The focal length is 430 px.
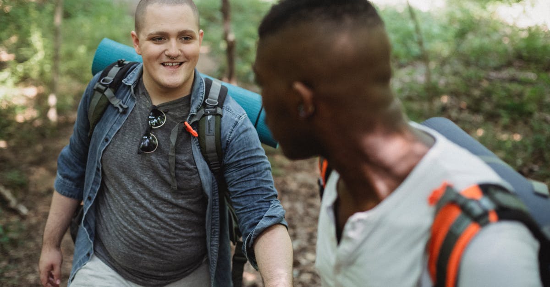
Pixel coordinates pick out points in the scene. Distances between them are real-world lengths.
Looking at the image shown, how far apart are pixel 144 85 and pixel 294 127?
156 cm

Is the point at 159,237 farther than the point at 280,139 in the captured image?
Yes

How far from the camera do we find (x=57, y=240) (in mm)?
2707

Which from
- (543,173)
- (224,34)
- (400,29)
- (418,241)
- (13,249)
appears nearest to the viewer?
(418,241)

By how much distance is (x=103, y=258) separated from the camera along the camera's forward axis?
8.15 ft

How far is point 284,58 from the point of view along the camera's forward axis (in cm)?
116

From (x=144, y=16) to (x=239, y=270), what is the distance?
1.57 metres

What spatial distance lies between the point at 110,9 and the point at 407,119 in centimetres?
1107

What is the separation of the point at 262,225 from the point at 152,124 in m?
0.84

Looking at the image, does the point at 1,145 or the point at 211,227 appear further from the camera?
the point at 1,145

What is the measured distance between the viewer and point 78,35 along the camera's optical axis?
8961 millimetres

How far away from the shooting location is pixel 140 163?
2365mm

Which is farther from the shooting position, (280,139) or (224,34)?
(224,34)

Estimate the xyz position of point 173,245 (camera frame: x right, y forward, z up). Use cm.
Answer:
(-56, 239, -57)

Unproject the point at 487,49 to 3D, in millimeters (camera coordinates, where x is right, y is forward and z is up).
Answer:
(4388, 8891, 1950)

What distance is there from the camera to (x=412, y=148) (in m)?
1.17

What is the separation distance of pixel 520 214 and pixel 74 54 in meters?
8.84

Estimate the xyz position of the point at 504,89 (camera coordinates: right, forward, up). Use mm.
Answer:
(3930, 7359, 925)

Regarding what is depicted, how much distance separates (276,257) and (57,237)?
1.48 meters

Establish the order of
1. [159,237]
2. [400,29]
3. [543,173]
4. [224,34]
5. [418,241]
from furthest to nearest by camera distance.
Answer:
[400,29]
[224,34]
[543,173]
[159,237]
[418,241]

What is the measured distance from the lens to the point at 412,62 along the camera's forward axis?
385 inches

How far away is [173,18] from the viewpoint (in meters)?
2.36

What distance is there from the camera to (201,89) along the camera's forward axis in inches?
96.3
